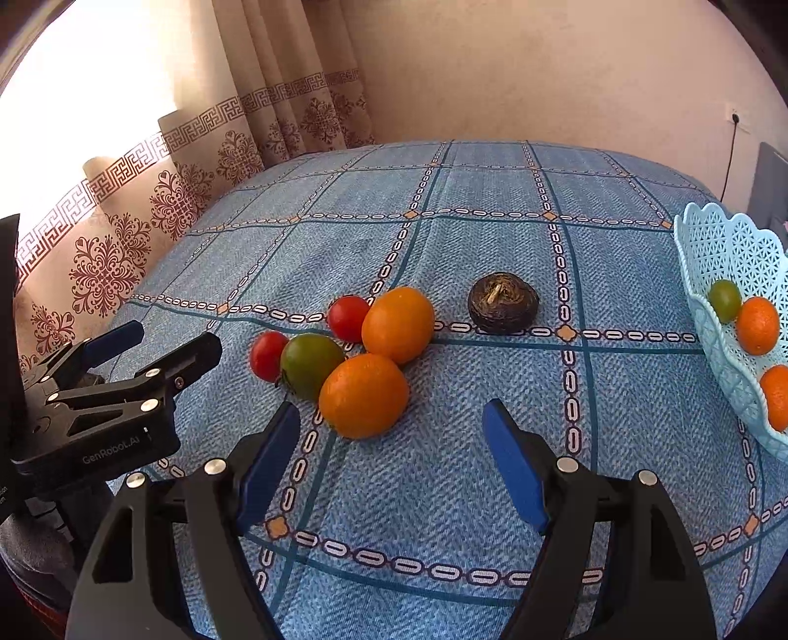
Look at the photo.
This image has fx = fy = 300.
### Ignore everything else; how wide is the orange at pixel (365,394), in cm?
4.0 cm

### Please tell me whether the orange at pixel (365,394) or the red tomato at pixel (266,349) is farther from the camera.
The red tomato

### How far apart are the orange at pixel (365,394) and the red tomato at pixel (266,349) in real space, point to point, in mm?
69 mm

